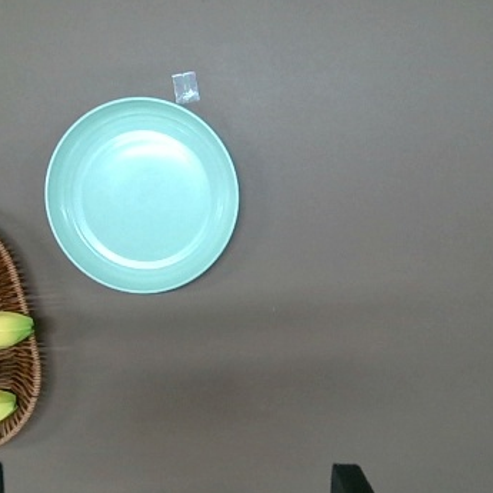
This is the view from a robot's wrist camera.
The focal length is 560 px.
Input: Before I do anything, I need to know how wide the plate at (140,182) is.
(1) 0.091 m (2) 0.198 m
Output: (2)
